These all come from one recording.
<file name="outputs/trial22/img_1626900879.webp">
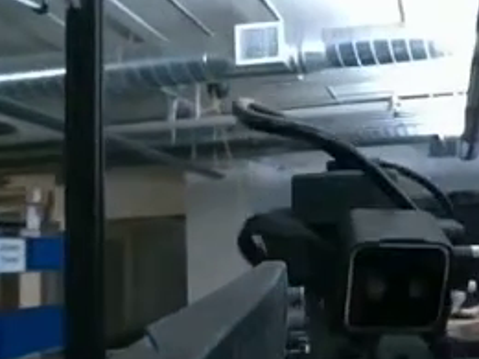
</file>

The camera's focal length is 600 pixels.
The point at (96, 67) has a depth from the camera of 0.79 meters.
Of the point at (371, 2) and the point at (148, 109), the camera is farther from the point at (148, 109).
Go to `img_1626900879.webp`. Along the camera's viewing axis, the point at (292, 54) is 4.22 meters out.
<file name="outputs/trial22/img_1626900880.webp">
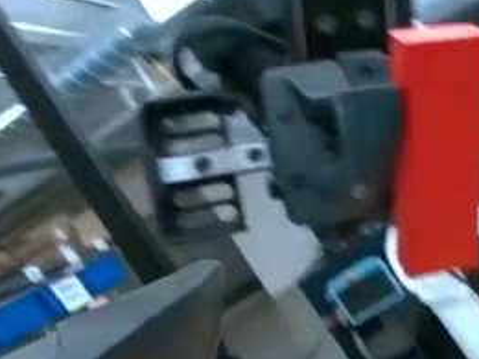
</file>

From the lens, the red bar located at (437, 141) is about 0.17 meters away.
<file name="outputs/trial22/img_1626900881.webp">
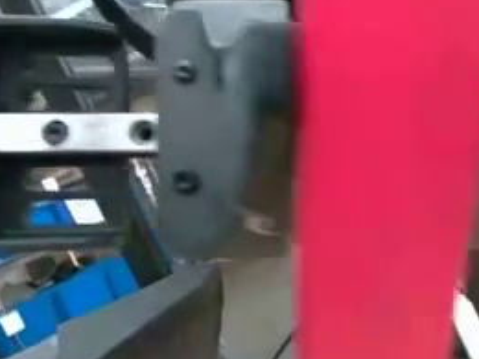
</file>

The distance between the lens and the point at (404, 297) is 0.09 meters.
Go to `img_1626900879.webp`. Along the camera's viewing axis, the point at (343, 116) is 5.06 meters out.
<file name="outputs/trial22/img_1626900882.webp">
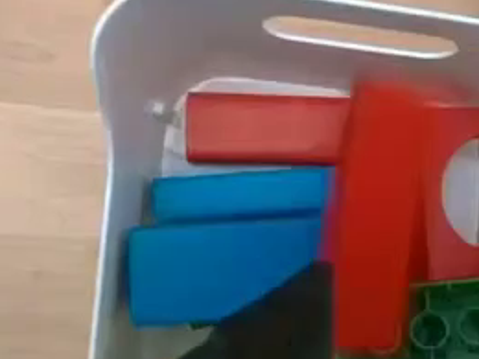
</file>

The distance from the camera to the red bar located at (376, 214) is 0.17 meters.
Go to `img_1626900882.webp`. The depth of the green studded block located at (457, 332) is 0.18 meters.
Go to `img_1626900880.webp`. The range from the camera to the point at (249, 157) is 0.24 meters.
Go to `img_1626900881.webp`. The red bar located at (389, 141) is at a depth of 0.08 meters.
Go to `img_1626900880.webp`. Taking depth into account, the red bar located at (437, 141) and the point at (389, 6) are 0.12 meters apart.
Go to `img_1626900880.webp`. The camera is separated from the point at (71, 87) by 4.74 meters.
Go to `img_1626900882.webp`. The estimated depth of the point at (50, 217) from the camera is 0.23 meters.
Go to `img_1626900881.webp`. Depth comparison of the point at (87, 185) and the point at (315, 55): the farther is the point at (87, 185).
